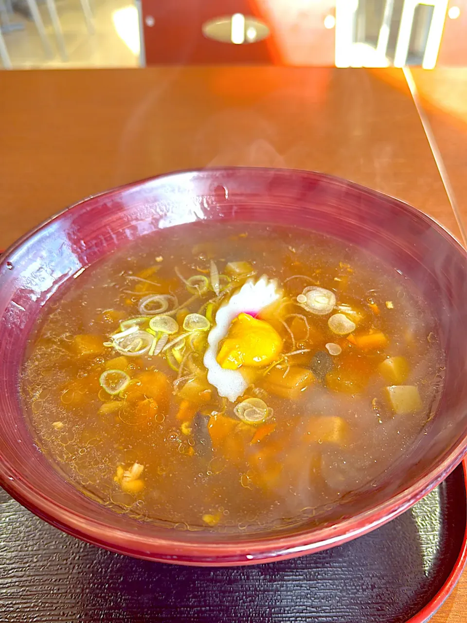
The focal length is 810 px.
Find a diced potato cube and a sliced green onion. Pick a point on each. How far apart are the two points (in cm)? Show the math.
Diced potato cube: pixel (288, 381), depth ~ 32.8 cm
Sliced green onion: pixel (133, 342), depth ~ 34.7 cm
Offset in the image plane ~ 6.7 cm
Depth offset = 34.7 - 32.8 = 1.9 cm
Total distance = sqrt(offset in the image plane**2 + depth offset**2) = sqrt(6.7**2 + 1.9**2) = 7.0 cm
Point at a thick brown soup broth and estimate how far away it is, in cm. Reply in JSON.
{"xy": [258, 385], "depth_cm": 32.8}
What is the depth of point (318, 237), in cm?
38.5
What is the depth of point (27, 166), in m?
0.459
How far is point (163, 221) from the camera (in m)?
0.392
